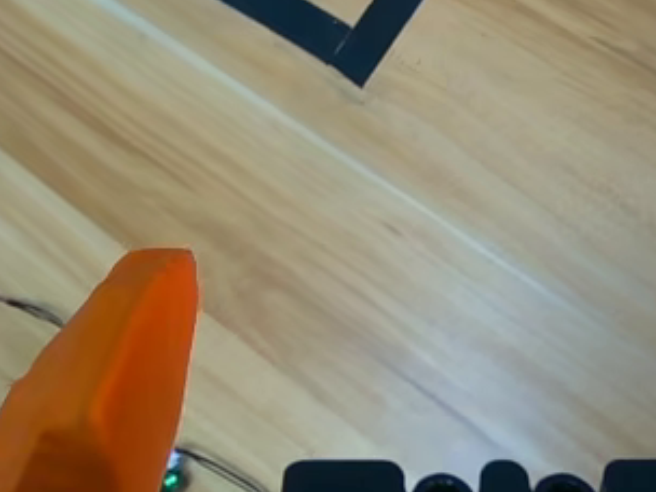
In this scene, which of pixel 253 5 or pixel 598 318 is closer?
pixel 598 318

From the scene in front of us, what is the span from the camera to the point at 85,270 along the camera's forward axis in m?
0.40

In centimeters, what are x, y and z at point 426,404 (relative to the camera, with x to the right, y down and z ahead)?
(4.0, 6.4, 34.1)

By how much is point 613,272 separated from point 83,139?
252 millimetres

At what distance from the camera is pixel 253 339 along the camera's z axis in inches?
14.57

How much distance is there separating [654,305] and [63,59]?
0.30m

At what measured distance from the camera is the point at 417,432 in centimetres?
34.1

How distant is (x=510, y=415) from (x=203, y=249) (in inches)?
5.99

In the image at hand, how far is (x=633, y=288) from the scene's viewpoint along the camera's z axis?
319mm

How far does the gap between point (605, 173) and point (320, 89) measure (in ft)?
0.42

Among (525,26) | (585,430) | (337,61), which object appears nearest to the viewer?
(585,430)

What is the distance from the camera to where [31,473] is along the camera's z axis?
0.10 meters

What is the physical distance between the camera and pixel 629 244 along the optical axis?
321mm

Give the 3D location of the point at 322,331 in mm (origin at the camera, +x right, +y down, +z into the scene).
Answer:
(-2, 36, 360)

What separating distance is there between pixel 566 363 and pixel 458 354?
0.04 m

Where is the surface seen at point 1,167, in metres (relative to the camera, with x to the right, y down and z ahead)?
(-0.158, -0.039, 0.426)

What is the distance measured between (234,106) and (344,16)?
64 millimetres

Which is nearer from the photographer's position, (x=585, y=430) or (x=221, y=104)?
(x=585, y=430)

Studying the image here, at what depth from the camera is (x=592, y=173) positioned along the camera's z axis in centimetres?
32.9

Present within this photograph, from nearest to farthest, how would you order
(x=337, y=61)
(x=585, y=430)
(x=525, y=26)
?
(x=585, y=430) → (x=525, y=26) → (x=337, y=61)

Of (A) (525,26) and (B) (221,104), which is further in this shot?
(B) (221,104)

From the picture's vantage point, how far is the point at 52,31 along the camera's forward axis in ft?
1.40

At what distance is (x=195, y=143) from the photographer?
1.285 feet
